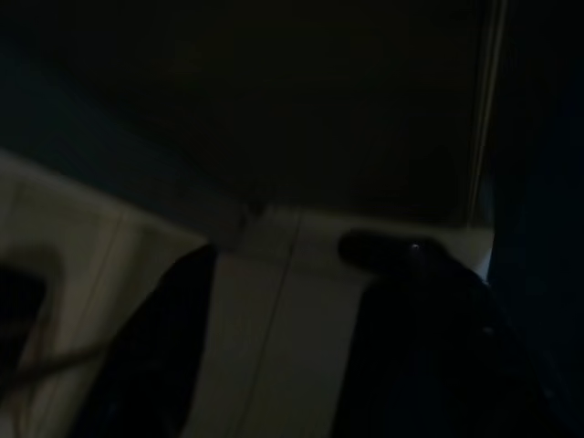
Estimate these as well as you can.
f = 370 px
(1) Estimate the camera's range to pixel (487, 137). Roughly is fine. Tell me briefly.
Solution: Maybe 14 in.
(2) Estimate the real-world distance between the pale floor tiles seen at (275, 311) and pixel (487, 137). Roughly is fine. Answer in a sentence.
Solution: It comes to 21 in.
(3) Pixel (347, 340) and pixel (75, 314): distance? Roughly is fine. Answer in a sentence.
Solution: My estimate is 28 in.
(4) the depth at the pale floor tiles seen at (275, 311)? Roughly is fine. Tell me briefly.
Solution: About 30 in.
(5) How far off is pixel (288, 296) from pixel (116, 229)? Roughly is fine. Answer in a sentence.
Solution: That's roughly 21 in.
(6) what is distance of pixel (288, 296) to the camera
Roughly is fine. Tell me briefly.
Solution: 30 in from the camera.
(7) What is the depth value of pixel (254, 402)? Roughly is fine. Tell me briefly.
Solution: About 29 in from the camera.
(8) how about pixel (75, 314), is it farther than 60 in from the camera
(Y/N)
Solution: N
